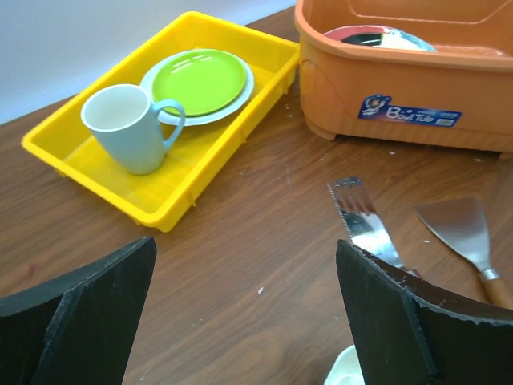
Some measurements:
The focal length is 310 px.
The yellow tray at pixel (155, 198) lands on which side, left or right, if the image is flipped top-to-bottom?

Left

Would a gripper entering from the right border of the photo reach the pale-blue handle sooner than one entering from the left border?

No

